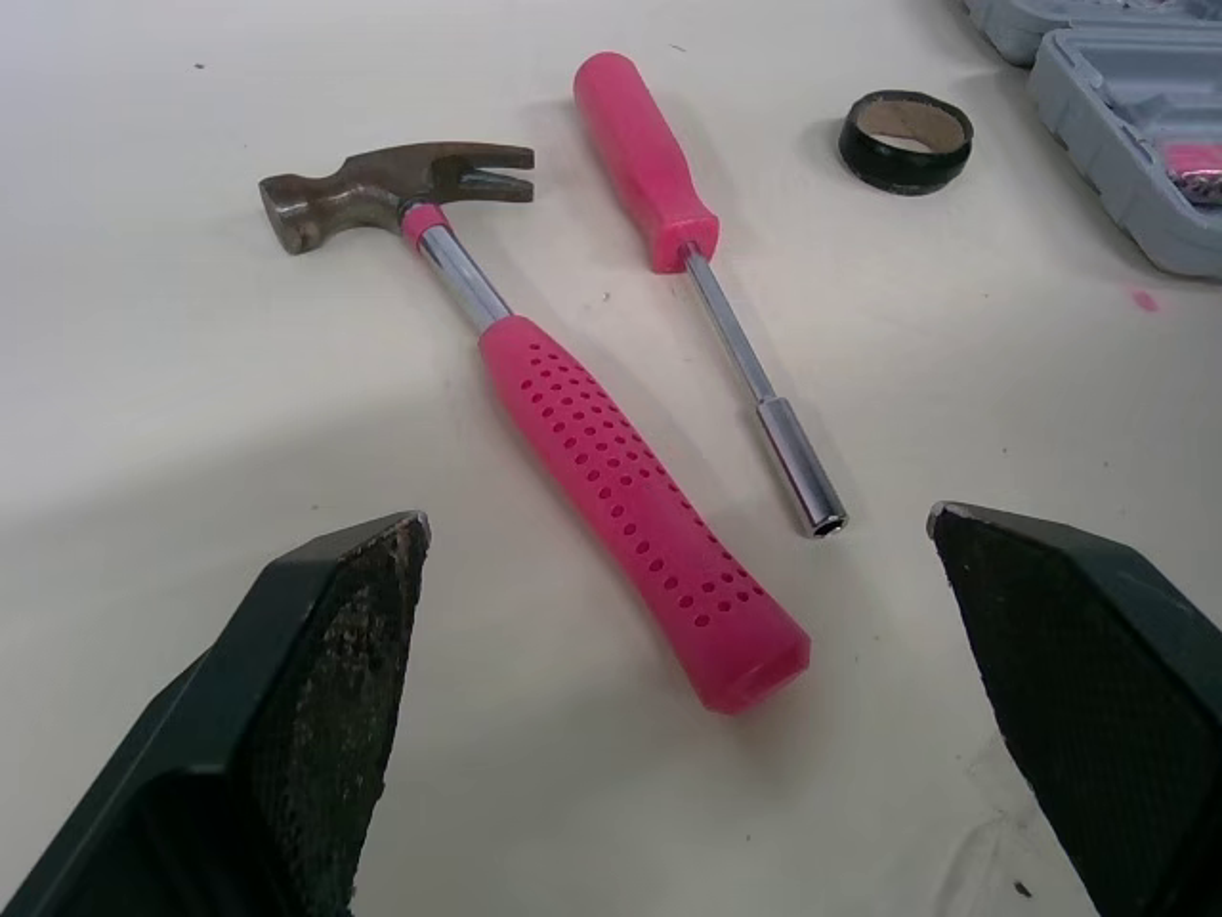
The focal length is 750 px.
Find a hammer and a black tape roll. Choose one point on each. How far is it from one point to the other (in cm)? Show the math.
Hammer: pixel (736, 640), depth ~ 12.5 cm
Black tape roll: pixel (892, 113), depth ~ 23.2 cm
Gap across the image ~ 15.4 cm
Depth gap = 23.2 - 12.5 = 10.7 cm
Straight-line distance = sqrt(gap across the image**2 + depth gap**2) = sqrt(15.4**2 + 10.7**2) = 18.8 cm
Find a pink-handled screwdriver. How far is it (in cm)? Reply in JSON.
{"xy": [638, 148], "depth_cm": 20.0}
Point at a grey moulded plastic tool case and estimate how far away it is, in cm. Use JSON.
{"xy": [1127, 96], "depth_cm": 23.6}
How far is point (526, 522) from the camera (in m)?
0.146
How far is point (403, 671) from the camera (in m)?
0.092
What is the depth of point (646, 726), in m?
0.125
